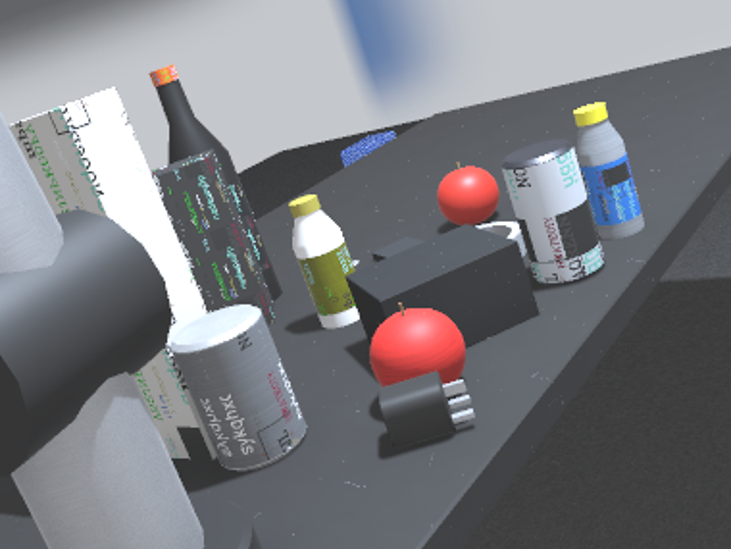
distance from the can at pixel (239, 388) to the charger at pixel (422, 409) ... 5.4 in
closer one (the bottle at pixel (606, 174), the charger at pixel (422, 409)) ... the charger
farther from lens, point (95, 289) or the can at pixel (239, 388) ... the can at pixel (239, 388)
point (210, 322) distance to camera ... 26.2 in
3D dist point (474, 178) to the bottle at pixel (606, 174) ... 8.7 in
